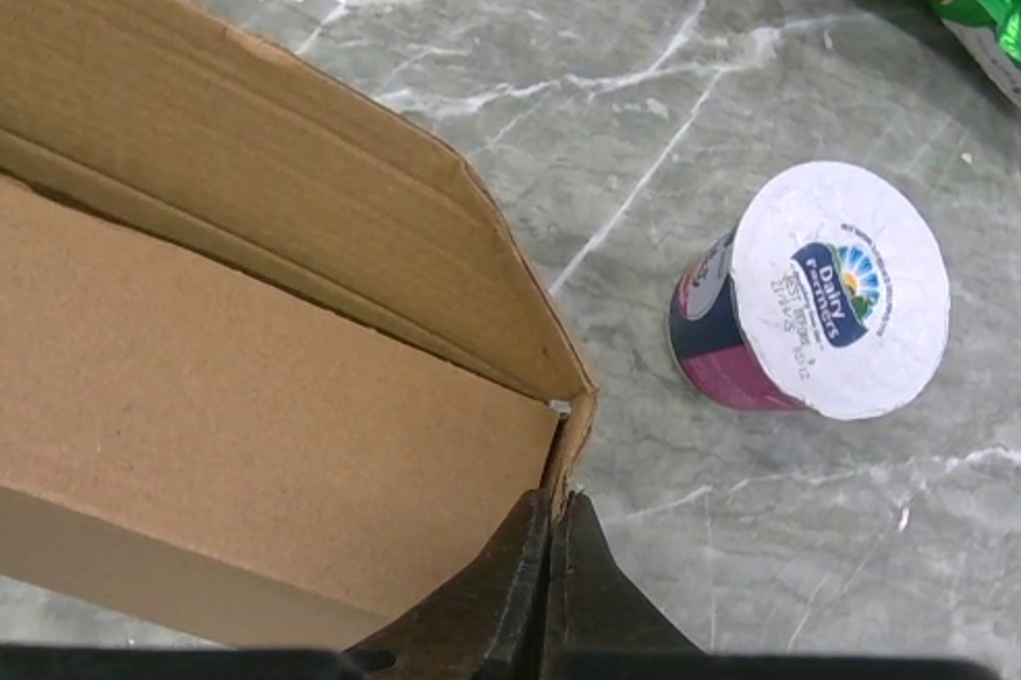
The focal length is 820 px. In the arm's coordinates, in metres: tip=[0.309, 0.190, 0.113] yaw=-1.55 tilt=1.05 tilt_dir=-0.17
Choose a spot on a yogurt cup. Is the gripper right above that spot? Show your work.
Yogurt cup: pixel (818, 307)
Spot straight below the gripper: (459, 517)
Offset right in the image ≈ 0.087 m
Offset up in the image ≈ 0.057 m
Image right, in the arm's axes = (cos(yaw), sin(yaw)) = (cos(-1.55), sin(-1.55)) = (0.021, -1.000)
Image up, in the arm's axes = (-sin(yaw), cos(yaw)) = (1.000, 0.021)
Move = offset right × image right + offset up × image up = 0.087 × (0.021, -1.000) + 0.057 × (1.000, 0.021) = (0.059, -0.086) m
New position = tip + move = (0.309, 0.190) + (0.059, -0.086) = (0.368, 0.104) m
Length of the move = √(0.059² + (-0.086)²) = 0.104 m
Lined up (within 0.02 m)? 0.104 ≥ 0.02, so no
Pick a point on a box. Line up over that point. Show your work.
Box: pixel (241, 363)
Spot straight below the gripper: (459, 517)
Offset right in the image ≈ -0.055 m
Offset up in the image ≈ 0.025 m
Image right, in the arm's axes = (cos(yaw), sin(yaw)) = (cos(-1.55), sin(-1.55)) = (0.021, -1.000)
Image up, in the arm's axes = (-sin(yaw), cos(yaw)) = (1.000, 0.021)
Move = offset right × image right + offset up × image up = -0.055 × (0.021, -1.000) + 0.025 × (1.000, 0.021) = (0.024, 0.056) m
New position = tip + move = (0.309, 0.190) + (0.024, 0.056) = (0.333, 0.246) m
Length of the move = √(0.024² + 0.056²) = 0.061 m
Lined up before the move (within 0.02 m)? 0.061 ≥ 0.02, so no
